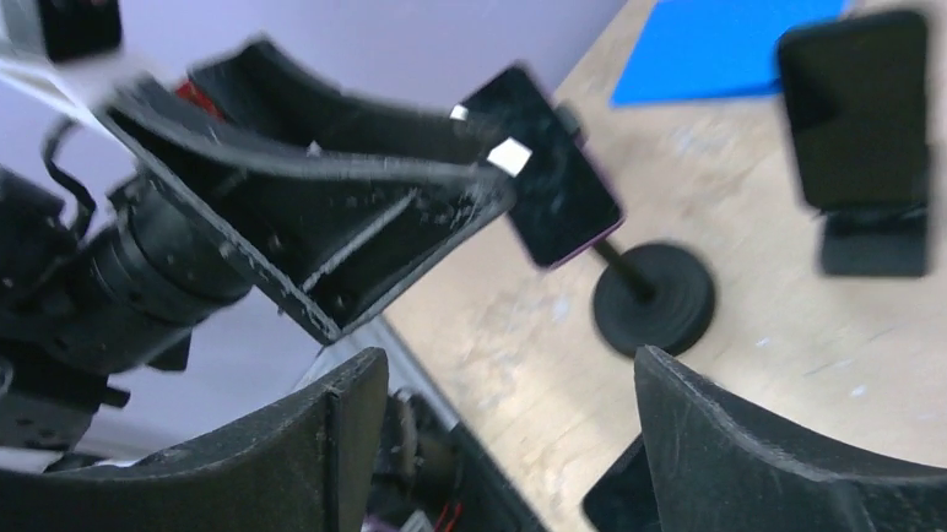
If I wanted my jaws lined up with the small black wedge stand at (851, 61), how far would I slide sideways, in cm?

18.2 centimeters right.

From the tips of the fingers, how far is it to the thin-stemmed round-base stand at (656, 291), in cm?

33.1 centimeters.

how far is the small black wedge stand at (851, 61) in front of gripper along the direction its pointing
In cm, please.

19.6 centimeters.

